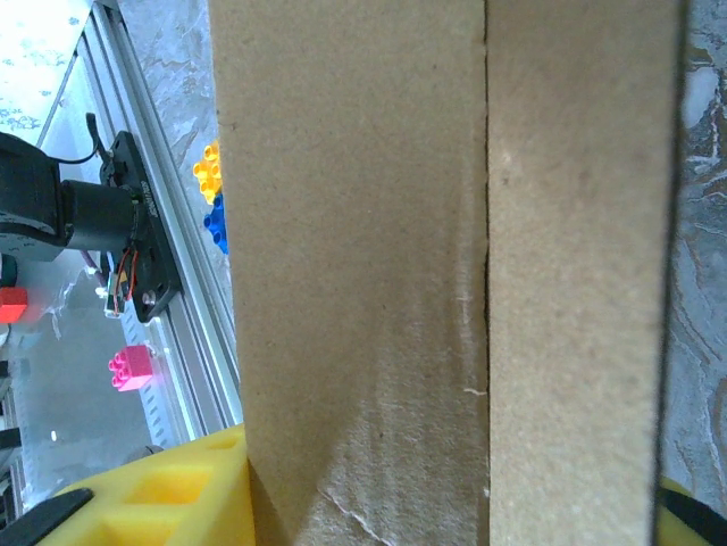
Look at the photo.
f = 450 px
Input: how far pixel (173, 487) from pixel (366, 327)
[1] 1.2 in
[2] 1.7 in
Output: 2
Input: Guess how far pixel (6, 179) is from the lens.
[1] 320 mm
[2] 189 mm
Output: 1
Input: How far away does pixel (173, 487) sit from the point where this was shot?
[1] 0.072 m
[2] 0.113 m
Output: 1
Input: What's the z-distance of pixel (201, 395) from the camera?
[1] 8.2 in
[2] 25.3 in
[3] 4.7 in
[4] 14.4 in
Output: 4
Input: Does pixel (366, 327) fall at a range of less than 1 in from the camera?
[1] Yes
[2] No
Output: 2
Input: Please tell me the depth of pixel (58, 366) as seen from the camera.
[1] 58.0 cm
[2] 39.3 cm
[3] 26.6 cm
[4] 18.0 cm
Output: 1
